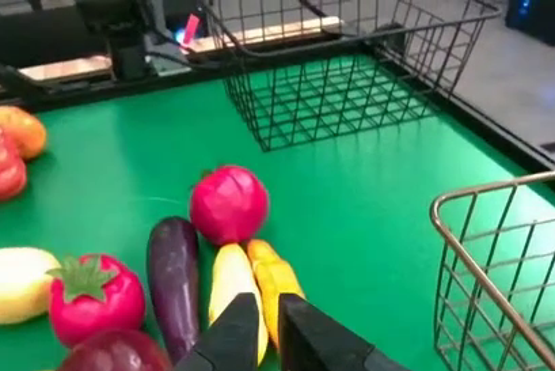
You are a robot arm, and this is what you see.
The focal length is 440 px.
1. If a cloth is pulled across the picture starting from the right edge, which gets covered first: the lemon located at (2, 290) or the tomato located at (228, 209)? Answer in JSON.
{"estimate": "the tomato"}
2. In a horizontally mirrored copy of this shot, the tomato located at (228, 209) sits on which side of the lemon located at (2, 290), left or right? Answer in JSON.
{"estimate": "left"}
